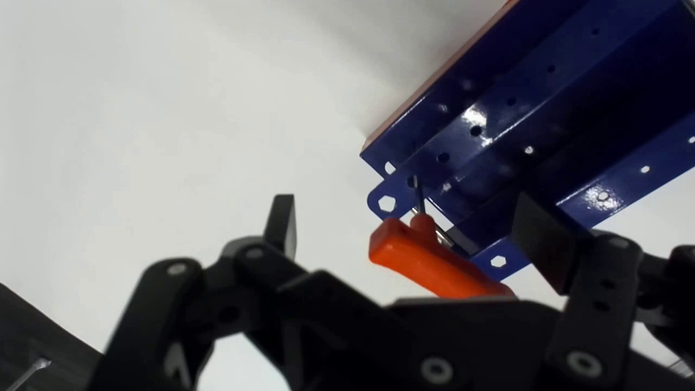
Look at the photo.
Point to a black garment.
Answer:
This photo doesn't show any black garment.
Camera distance of the surface at (466, 72)?
Answer:
0.231 m
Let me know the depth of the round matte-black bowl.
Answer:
This image doesn't seem to have a round matte-black bowl in it.
If you measured straight from the surface at (633, 159) to the orange handle near (429, 261) with a ruler, what would you get?
Answer:
0.114 m
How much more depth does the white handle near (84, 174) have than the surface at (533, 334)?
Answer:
I don't see a white handle.
